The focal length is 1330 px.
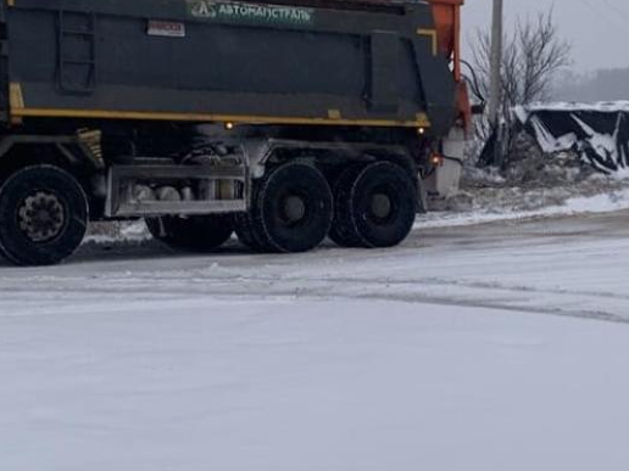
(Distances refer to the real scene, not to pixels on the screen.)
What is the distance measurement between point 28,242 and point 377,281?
143 inches

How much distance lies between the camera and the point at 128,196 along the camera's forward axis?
44.8 feet

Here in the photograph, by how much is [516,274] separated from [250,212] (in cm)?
384

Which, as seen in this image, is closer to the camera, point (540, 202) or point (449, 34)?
point (449, 34)

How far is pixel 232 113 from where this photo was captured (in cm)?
1425

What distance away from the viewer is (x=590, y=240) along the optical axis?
52.5ft

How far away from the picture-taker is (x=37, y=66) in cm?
1271

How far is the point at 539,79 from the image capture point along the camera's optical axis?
41.8 m

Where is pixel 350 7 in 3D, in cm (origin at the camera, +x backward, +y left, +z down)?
(-1529, -41, -263)

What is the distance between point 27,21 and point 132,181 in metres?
2.04

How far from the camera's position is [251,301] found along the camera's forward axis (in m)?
10.0

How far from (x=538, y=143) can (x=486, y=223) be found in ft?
41.0

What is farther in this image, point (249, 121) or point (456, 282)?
point (249, 121)

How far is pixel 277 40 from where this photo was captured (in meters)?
14.5

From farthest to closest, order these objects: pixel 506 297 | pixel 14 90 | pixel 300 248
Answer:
pixel 300 248 > pixel 14 90 > pixel 506 297

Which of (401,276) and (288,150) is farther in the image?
(288,150)

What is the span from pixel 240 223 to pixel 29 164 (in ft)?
9.53

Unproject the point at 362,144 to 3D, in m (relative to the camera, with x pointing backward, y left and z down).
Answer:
(-15.70, -0.57, -1.08)

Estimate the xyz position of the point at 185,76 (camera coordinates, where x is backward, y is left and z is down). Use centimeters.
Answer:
(-1383, 135, -167)

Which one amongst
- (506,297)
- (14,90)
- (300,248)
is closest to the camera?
(506,297)

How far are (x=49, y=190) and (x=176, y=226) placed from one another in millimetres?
2921

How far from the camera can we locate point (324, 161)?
15.5m

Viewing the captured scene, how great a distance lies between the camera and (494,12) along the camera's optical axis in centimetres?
3192
